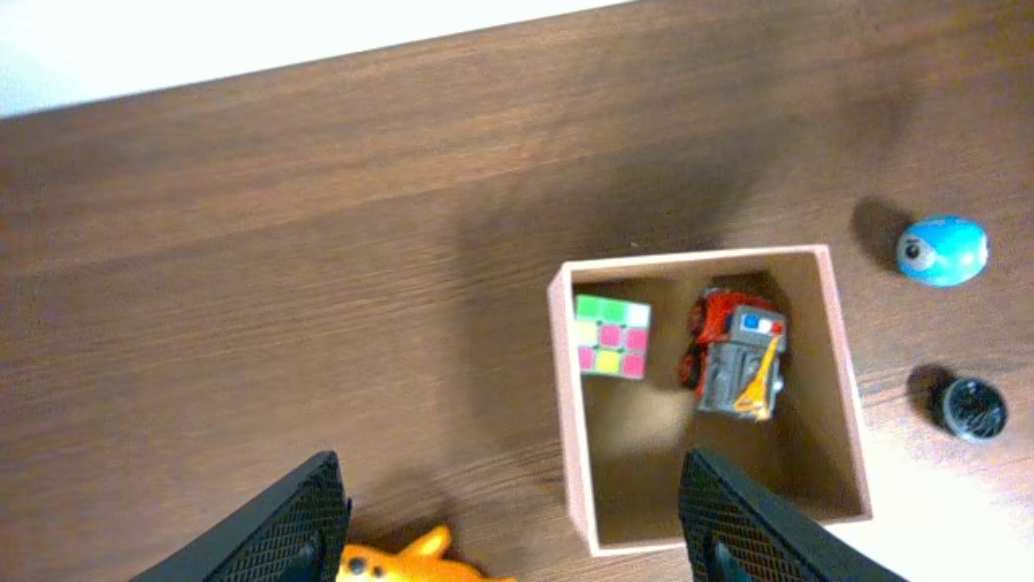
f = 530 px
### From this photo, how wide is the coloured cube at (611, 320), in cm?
Best guess: 5.4 centimeters.

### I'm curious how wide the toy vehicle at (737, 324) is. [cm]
Somewhere near 7.3 centimeters.

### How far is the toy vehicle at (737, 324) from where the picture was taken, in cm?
That's 38.5 centimeters.

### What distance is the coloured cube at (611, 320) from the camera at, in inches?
Estimated at 15.4 inches.

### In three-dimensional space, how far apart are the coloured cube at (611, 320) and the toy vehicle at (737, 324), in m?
Best guess: 0.092 meters.

